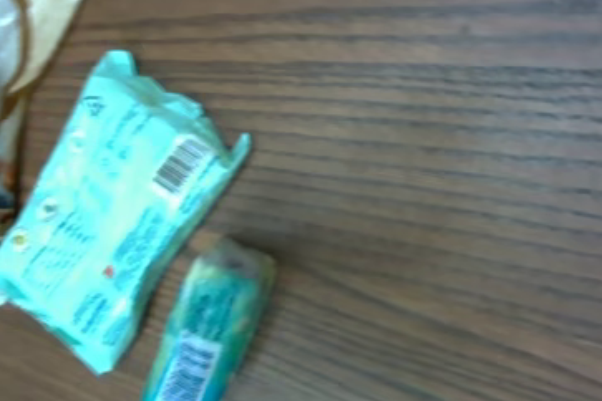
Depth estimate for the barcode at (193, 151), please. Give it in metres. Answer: The barcode at (193, 151) sits about 0.219 metres away.
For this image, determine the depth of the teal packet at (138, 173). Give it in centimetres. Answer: 22.4 centimetres or so.
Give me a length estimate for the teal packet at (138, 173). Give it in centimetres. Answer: 12.1 centimetres.
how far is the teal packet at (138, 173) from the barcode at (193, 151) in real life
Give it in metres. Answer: approx 0.025 metres
